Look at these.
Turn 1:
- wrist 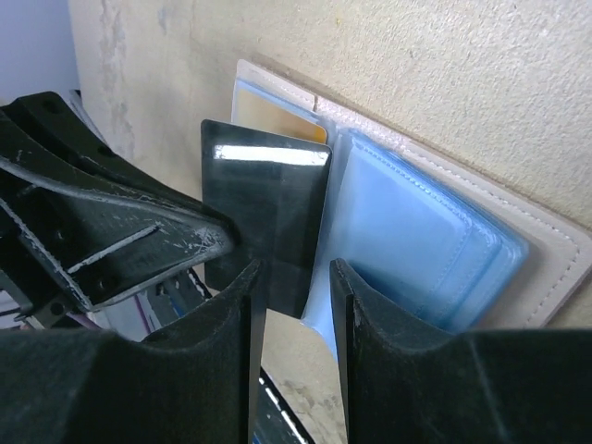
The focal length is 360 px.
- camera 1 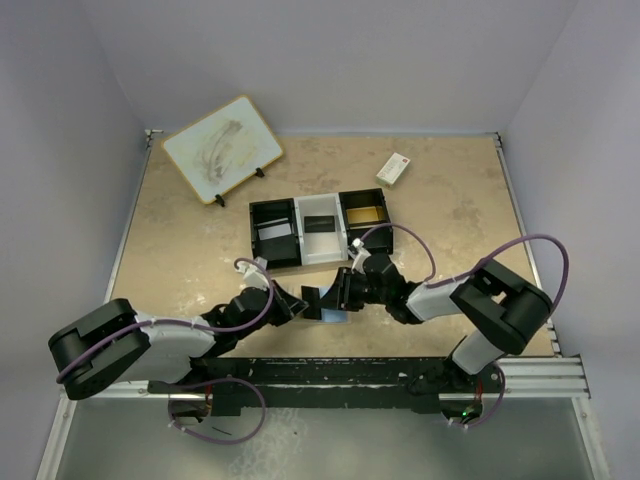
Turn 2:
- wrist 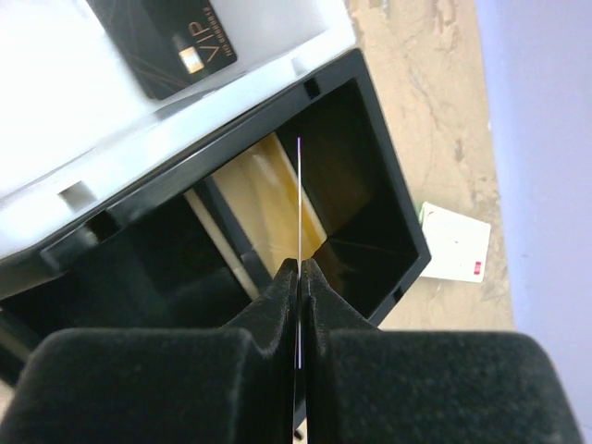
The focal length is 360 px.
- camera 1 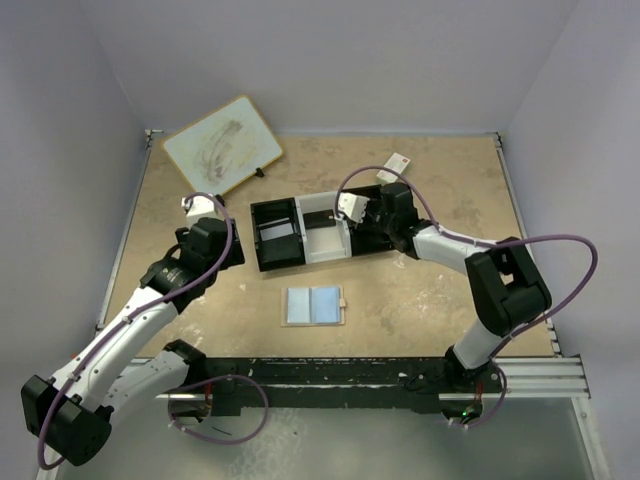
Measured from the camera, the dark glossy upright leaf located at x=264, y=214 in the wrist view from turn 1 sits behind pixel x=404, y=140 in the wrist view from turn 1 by 3.7 cm.
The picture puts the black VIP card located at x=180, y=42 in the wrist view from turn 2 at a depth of 17.7 cm.
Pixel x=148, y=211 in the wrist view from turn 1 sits 15.7 cm from the camera.
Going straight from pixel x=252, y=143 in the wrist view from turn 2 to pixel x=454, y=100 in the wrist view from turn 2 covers 28.7 cm.
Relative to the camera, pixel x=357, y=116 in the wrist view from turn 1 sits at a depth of 13.1 cm.
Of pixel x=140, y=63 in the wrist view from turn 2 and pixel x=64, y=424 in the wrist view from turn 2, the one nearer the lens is pixel x=64, y=424 in the wrist view from turn 2.
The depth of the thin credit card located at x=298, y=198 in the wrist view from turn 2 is 23.1 cm.
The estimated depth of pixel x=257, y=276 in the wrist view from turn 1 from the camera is 12.1 cm.
